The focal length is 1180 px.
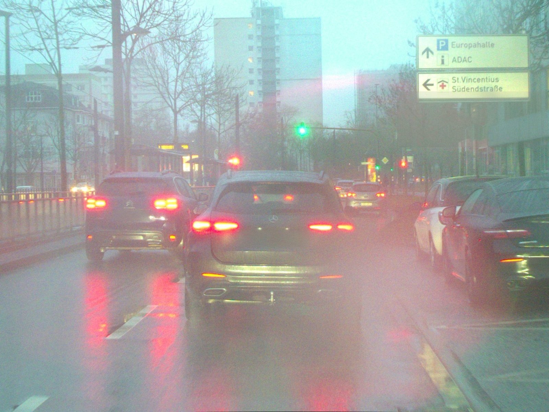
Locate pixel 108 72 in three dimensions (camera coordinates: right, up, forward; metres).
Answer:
(-5.17, 4.13, 36.68)

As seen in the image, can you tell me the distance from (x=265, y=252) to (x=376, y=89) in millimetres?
17490

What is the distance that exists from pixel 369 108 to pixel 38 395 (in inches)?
815

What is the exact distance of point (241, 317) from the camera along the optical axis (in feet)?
37.0

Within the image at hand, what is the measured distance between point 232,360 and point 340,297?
1.20 meters

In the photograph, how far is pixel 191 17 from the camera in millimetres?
41317

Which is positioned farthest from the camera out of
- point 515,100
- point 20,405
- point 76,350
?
point 515,100

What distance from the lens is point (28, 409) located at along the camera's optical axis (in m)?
7.82

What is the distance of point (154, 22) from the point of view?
132 ft

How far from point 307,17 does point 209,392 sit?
59.8 ft

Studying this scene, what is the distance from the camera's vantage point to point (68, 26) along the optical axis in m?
30.6

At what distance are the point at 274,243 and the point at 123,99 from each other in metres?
26.0

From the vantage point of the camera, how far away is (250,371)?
443 inches

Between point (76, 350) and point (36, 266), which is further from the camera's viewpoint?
point (36, 266)

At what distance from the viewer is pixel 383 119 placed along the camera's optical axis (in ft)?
93.4

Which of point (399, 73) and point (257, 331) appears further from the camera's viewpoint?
point (399, 73)

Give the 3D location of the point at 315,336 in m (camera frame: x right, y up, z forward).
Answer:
(0.40, -1.25, 11.31)

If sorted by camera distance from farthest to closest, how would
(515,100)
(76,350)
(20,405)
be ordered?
(515,100) > (76,350) > (20,405)

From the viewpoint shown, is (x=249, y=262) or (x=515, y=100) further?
(x=515, y=100)

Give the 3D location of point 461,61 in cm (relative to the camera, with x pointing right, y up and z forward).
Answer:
(448, 344, 2814)

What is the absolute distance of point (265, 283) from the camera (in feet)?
37.1

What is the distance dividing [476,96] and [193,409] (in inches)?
727

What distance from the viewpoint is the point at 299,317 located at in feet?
37.1
